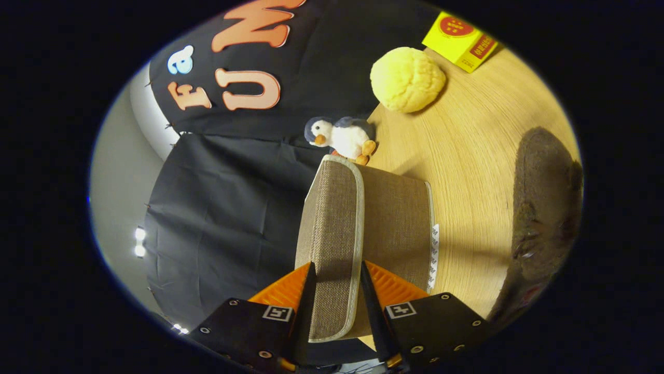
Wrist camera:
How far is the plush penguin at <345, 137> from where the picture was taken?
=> about 448 mm
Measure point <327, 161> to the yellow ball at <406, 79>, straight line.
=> about 211 mm
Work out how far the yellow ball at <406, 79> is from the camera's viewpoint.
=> about 197 mm
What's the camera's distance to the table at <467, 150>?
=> about 179 mm
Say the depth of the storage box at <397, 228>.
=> about 193 mm
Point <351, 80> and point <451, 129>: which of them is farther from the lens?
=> point <351, 80>
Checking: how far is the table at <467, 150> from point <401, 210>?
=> about 138 mm
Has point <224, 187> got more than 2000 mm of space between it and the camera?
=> no
